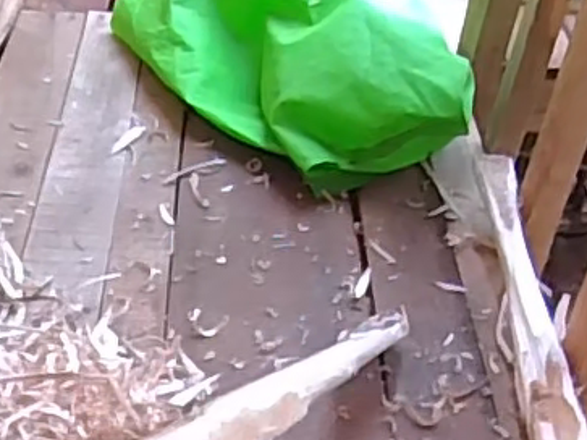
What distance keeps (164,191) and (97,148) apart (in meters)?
0.11

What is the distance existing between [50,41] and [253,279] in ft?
1.76

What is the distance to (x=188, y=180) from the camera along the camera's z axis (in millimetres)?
1018

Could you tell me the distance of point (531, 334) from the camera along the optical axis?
2.704ft

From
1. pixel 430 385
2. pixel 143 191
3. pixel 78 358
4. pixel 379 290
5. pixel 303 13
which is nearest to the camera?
pixel 78 358

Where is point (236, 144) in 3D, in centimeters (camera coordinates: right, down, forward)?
(-6.7, -8.8, 107.7)

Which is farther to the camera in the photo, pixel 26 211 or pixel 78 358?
pixel 26 211

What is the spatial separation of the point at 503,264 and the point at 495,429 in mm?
200

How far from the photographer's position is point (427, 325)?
0.87 meters

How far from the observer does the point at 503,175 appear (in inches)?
39.04

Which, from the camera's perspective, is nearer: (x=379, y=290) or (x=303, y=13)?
(x=379, y=290)

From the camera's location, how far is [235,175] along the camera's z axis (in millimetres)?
1033

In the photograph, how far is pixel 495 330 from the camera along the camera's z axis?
0.87m

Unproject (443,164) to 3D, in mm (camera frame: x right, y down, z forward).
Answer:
(176, -65, 1086)

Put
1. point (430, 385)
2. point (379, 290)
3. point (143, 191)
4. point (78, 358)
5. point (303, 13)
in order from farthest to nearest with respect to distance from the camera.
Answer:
1. point (303, 13)
2. point (143, 191)
3. point (379, 290)
4. point (430, 385)
5. point (78, 358)

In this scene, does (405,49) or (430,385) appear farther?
(405,49)

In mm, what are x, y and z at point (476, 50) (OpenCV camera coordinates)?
(225, -208, 1156)

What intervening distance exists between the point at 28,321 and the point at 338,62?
0.45 meters

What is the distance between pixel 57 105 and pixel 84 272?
0.32 m

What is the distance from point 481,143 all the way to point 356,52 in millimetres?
206

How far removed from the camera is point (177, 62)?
3.619 feet

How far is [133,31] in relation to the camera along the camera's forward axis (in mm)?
1183

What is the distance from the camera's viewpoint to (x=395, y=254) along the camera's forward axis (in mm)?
951
